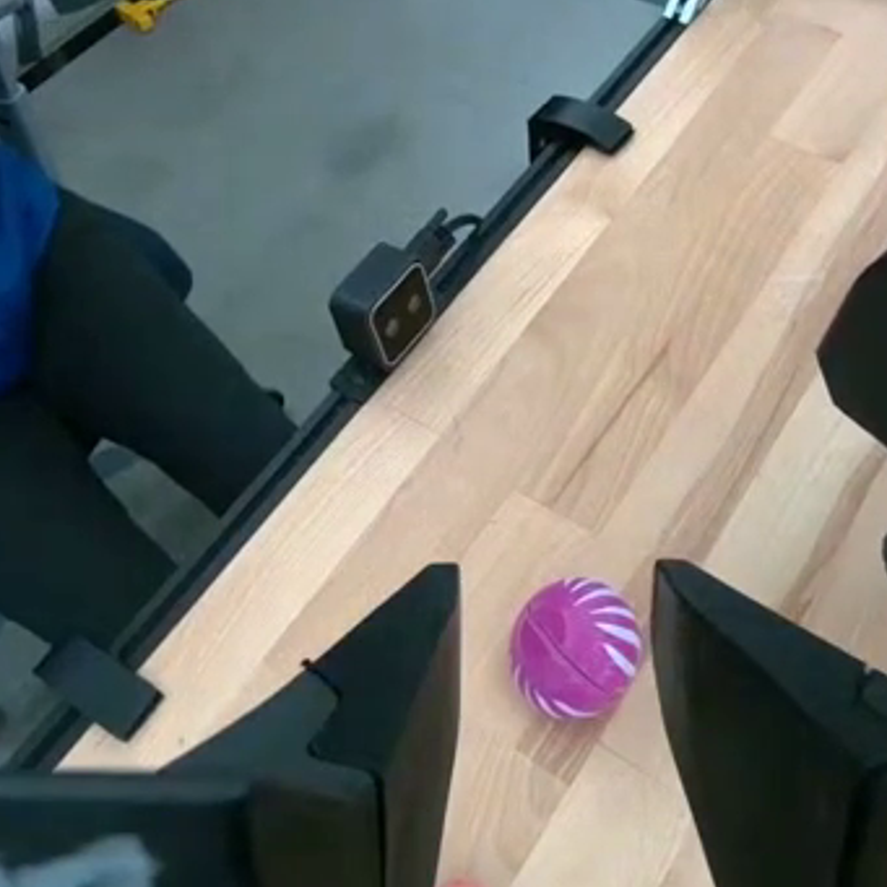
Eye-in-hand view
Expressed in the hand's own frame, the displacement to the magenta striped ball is 3.0 cm to the right, 12.7 cm down and 17.8 cm forward.
